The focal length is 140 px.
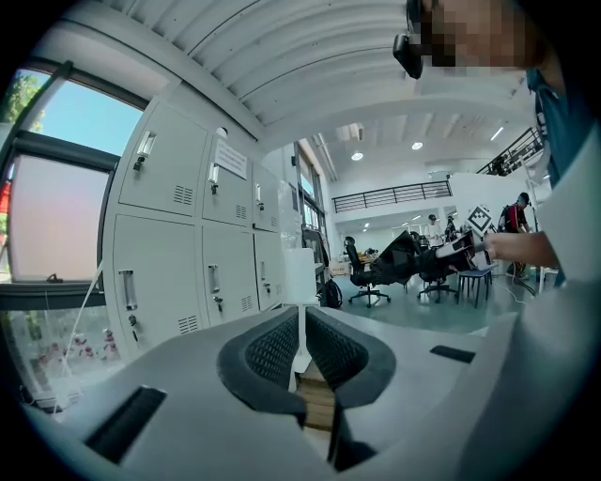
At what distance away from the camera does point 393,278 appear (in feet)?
1.346

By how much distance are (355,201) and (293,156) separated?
4491 mm

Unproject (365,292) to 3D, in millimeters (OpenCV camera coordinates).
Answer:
(1219, 993, 2387)

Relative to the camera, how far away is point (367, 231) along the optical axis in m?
6.331

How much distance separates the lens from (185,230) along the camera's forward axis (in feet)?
1.380

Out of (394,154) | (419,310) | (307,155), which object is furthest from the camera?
(394,154)

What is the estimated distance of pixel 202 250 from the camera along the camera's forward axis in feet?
1.560

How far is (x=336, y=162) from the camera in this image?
6150 millimetres

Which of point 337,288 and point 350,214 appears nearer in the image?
point 337,288

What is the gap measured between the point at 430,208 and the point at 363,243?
12.370 feet

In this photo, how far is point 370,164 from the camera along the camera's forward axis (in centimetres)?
605.7

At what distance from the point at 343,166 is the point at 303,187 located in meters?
3.653

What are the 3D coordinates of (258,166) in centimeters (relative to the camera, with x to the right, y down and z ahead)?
(-27.4, -48.4, 86.7)

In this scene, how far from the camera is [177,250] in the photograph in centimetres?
38.8

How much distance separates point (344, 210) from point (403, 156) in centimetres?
414.2

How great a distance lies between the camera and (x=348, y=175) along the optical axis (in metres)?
6.392

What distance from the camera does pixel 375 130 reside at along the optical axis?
173.92 inches

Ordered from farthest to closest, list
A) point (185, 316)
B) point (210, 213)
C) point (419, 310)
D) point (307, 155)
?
point (307, 155)
point (419, 310)
point (210, 213)
point (185, 316)

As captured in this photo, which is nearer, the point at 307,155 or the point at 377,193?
the point at 307,155

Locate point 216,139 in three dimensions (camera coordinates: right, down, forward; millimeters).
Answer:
(-411, -493, 555)

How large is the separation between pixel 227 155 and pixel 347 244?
220.5 centimetres

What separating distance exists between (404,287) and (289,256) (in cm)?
285.3

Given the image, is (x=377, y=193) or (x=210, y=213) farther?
(x=377, y=193)
